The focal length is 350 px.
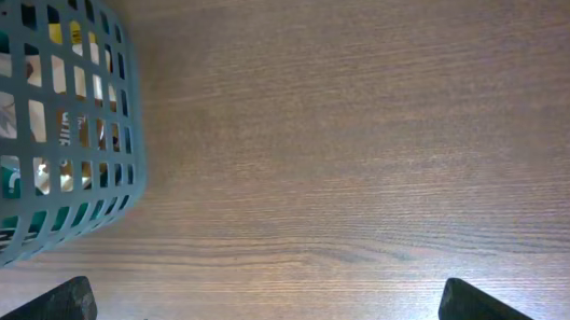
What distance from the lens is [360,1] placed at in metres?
0.353

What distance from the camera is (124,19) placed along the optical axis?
387mm

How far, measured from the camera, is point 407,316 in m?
0.335

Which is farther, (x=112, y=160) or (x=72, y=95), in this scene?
(x=112, y=160)

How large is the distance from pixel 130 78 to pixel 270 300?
0.901 ft

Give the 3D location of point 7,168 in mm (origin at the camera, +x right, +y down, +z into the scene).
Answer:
(-155, 5, 186)

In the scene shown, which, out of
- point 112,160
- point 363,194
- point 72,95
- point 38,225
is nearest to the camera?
point 38,225

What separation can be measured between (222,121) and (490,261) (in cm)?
29.2

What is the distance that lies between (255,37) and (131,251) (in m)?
0.268

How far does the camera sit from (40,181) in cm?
21.4

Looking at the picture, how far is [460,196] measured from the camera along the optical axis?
334mm

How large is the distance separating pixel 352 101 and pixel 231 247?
0.193 metres

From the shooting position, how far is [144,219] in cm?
37.4

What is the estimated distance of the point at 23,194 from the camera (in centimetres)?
19.2

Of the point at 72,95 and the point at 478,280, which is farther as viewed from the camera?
the point at 478,280

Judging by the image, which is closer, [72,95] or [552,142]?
[72,95]

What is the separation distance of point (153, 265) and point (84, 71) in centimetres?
21.2

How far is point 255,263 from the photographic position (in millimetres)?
356

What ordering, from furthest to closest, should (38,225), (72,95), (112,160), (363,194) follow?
(363,194) > (112,160) > (72,95) > (38,225)

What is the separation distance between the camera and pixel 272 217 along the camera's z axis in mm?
356

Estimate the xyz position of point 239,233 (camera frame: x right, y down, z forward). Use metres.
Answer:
(-0.047, 0.076, 0.360)

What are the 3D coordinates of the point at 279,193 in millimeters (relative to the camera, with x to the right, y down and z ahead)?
(-6, 34, 356)

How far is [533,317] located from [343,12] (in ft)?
1.104
